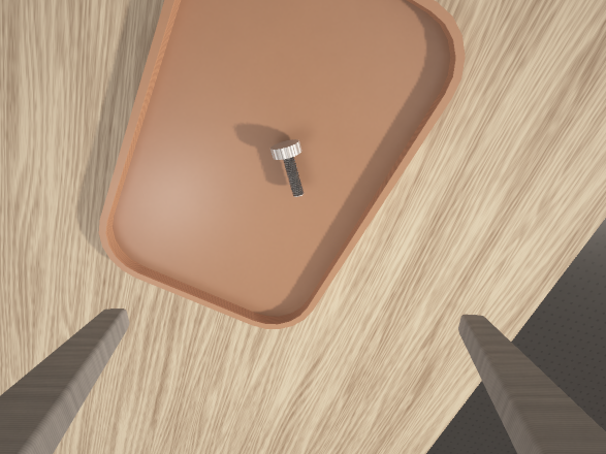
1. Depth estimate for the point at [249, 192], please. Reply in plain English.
The depth is 26.4 cm.
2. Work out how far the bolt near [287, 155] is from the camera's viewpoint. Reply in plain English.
Approximately 23.2 cm.
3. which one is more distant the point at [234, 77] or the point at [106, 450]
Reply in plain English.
I think the point at [106, 450].
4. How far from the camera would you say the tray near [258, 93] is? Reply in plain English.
Roughly 23.4 cm.
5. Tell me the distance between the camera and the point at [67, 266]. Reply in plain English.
Maybe 30.2 cm.
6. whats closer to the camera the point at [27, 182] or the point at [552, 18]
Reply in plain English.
the point at [552, 18]
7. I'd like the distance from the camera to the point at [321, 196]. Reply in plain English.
The point at [321, 196] sits about 26.4 cm away.
